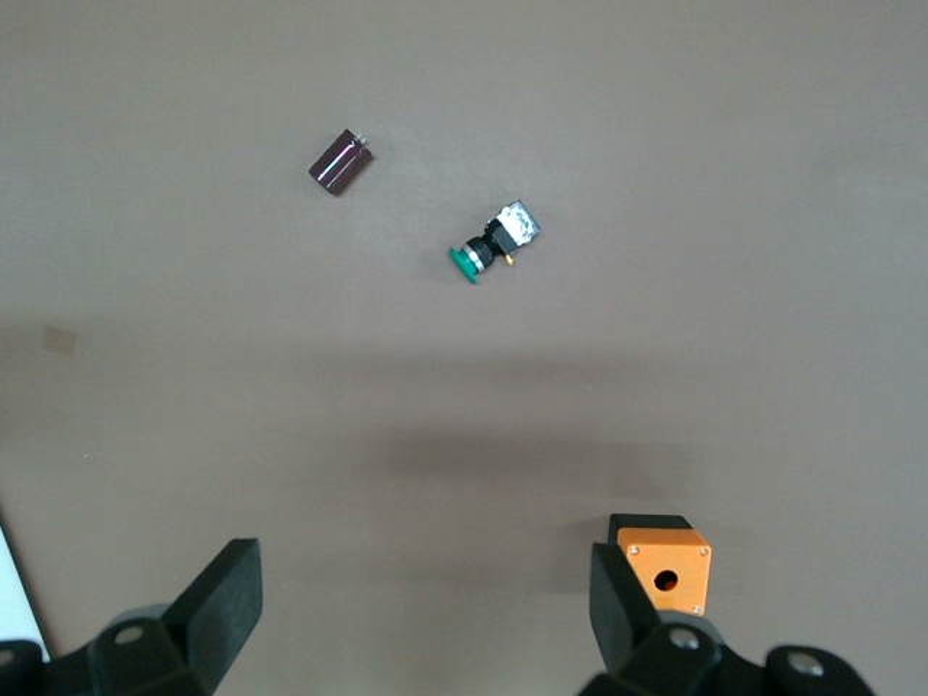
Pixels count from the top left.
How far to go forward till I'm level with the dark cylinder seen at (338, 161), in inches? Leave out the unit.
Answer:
13.5
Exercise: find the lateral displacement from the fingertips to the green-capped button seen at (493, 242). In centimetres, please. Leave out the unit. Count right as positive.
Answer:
3.7
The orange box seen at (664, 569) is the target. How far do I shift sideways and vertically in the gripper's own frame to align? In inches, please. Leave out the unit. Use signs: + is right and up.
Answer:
7.6, -7.0
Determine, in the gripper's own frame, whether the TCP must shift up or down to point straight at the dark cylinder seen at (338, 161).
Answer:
up
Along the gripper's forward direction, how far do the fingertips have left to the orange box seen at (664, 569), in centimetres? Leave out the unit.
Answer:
32.5
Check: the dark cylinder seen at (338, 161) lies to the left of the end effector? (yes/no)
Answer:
Yes.
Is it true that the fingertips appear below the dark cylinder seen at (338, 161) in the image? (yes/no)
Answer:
Yes.
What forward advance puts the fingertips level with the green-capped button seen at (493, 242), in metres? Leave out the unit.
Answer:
0.347
